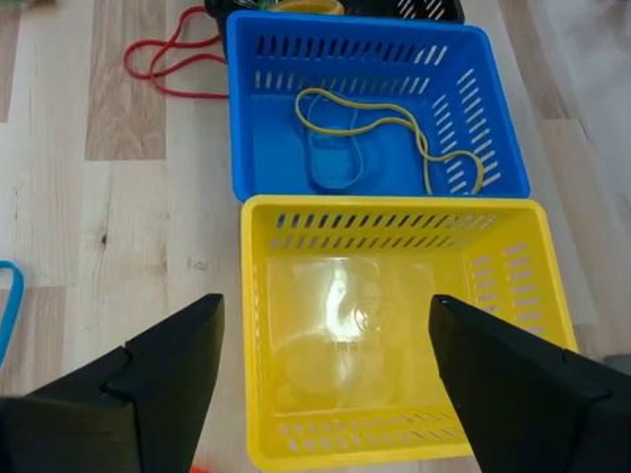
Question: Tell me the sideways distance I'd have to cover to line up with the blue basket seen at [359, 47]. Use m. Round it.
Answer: right by 0.03

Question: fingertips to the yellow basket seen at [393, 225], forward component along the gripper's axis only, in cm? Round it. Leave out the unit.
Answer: 11

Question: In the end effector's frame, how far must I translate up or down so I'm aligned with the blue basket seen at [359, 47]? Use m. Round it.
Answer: up by 0.07

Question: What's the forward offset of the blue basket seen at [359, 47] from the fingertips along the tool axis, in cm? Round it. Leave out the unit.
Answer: 18

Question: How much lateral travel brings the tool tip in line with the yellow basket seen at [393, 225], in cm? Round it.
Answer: right by 4

